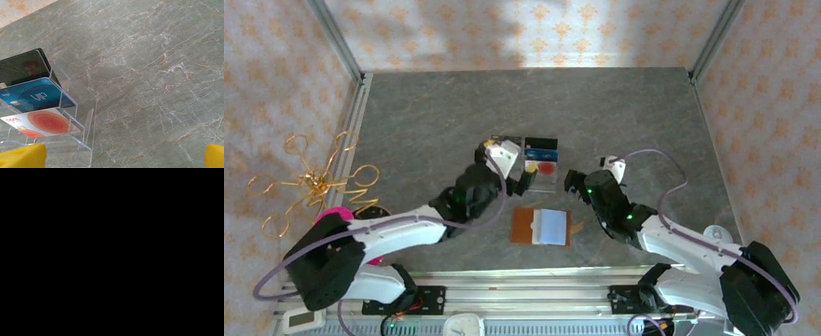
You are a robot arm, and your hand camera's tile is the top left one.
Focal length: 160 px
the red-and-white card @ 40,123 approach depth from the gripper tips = 91 millimeters.
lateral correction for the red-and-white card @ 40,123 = Left.
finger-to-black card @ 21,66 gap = 160 millimeters.
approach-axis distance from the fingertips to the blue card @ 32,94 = 97 millimeters.
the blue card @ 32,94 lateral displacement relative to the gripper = Left 111 millimeters.
